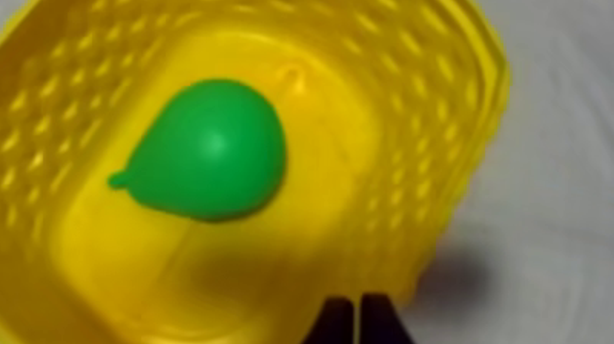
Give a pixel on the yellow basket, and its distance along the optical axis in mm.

(16, 135), 232 millimetres

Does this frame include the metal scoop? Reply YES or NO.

NO.

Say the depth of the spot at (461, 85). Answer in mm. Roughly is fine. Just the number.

246

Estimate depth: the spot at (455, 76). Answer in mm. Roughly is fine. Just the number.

249

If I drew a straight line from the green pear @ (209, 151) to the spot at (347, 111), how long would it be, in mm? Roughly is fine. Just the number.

82

